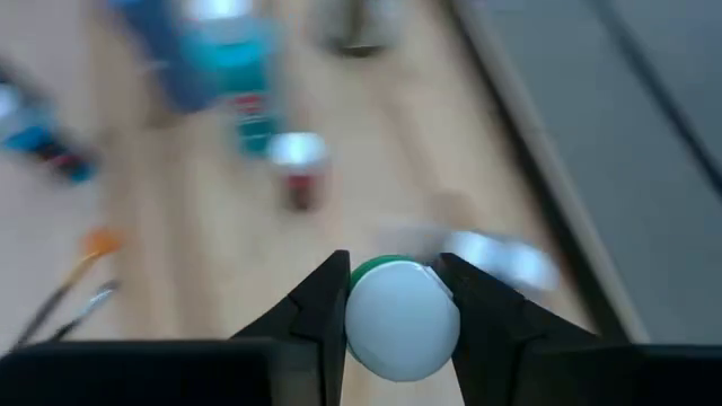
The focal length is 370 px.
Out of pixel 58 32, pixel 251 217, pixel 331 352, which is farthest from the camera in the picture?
pixel 58 32

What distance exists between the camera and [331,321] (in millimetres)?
69

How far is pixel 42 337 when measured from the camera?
289mm

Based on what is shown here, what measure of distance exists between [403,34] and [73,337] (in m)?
0.44

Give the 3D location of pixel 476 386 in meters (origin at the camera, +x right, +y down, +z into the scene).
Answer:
(0.024, 0.038, 0.076)

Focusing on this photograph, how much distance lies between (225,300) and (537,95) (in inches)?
64.27

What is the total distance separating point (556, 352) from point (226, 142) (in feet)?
1.19

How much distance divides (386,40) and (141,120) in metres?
0.28

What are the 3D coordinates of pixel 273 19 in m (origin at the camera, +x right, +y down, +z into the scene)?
(-0.101, -0.214, 0.422)

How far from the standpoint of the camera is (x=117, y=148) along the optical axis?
349 mm

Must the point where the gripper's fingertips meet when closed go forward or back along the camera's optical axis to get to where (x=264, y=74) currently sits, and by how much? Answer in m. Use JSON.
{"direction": "forward", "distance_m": 0.151}

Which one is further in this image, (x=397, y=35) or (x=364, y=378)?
(x=397, y=35)

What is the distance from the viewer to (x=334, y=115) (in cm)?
38.8

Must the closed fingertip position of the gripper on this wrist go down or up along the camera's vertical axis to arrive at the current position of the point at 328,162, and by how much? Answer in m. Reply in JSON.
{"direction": "up", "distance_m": 0.061}

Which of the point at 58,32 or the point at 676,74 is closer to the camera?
the point at 58,32

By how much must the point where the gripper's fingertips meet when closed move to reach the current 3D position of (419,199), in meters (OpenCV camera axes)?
(0.048, -0.024, 0.259)

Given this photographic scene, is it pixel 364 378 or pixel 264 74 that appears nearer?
pixel 264 74

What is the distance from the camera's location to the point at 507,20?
5.590 feet

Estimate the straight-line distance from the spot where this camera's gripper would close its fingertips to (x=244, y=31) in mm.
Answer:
198

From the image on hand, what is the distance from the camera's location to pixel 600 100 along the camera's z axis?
160.2cm

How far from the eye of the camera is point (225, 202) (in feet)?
1.13

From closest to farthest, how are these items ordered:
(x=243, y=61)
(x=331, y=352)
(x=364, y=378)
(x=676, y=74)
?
(x=331, y=352)
(x=243, y=61)
(x=364, y=378)
(x=676, y=74)

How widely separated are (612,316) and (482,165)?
0.18 metres

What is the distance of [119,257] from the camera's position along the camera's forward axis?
12.46 inches

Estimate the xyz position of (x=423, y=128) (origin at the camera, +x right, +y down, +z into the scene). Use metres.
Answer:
(0.068, -0.083, 0.396)

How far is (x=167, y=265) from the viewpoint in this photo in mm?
319

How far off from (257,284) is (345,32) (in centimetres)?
28.5
